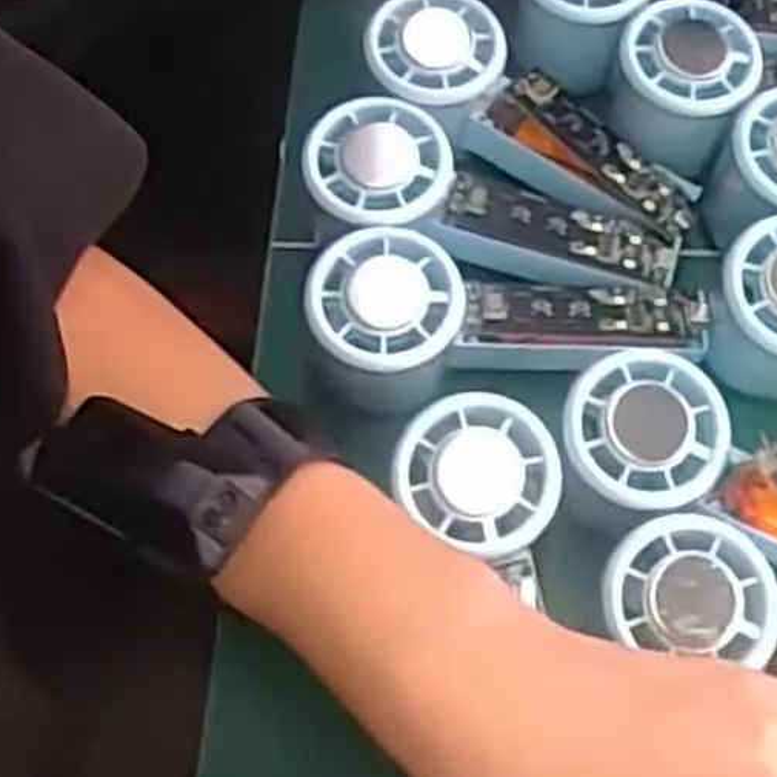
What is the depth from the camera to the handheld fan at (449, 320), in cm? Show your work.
Edge pixels: (323, 378), (698, 303)
Actual size parallel to the image plane ≈ 14.7 cm
Size in pixels = √((698 - 323)² + (378 - 303)²) = 382 px
Focal length ≈ 1170 px
Depth = focal length · actual size / size in pixels = 1170 · 14.7 / 382 = 45.0 cm
